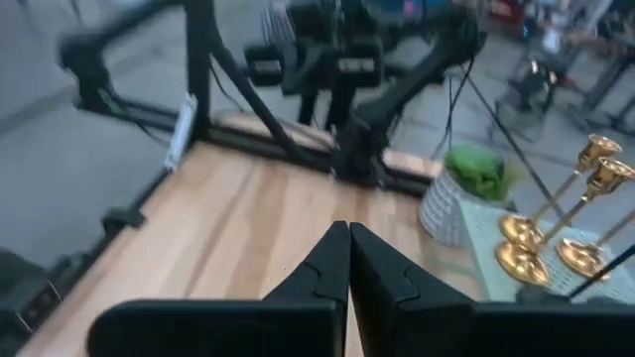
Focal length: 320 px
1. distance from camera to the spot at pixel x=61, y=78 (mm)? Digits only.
2196
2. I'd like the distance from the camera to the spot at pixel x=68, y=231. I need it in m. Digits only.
1.342
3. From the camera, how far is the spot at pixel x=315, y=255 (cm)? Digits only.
7.7
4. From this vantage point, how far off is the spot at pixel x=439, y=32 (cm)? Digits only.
56.2
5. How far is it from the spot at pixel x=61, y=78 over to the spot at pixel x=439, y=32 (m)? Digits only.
2.604
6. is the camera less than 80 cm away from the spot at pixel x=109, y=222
Yes.
